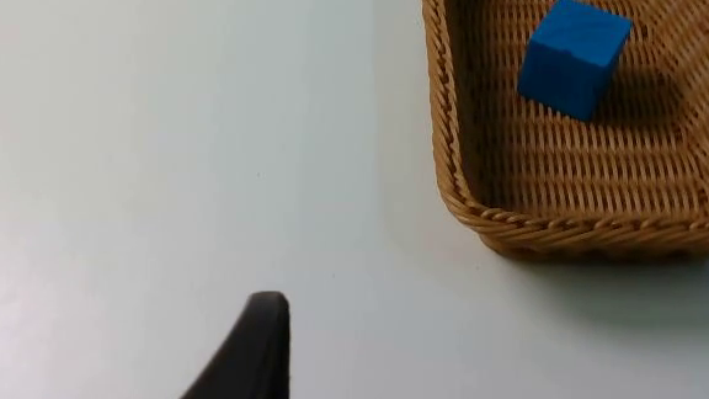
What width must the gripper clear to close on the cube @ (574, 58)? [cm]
5.4 centimetres
